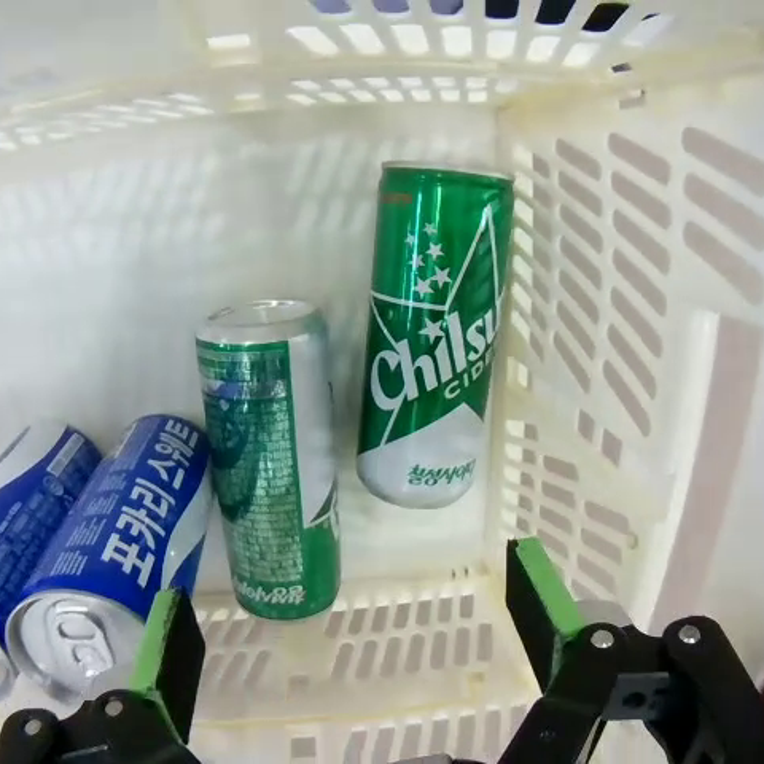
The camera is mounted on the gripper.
Query: I'd like to know the width of the green can at (443, 237). A rough figure will do.
Result: About 48 mm across.
Query: What is the depth value of the green can at (443, 237)? A rough figure will do.
Result: About 189 mm from the camera.
